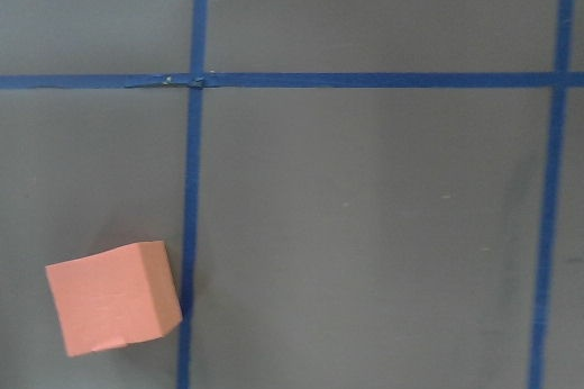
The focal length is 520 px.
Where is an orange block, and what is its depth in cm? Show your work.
Location: (115, 295)
Edges: (57, 312), (173, 284)
Size in pixels = sqrt((173 - 57)^2 + (312 - 284)^2) = 119 px
Physical size ≈ 7.8 cm
Depth = focal length * physical size / size in pixels = 520 * 7.8 / 119 = 34.1 cm
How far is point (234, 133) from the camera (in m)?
0.364
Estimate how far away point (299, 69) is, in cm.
35.8
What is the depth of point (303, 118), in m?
0.359
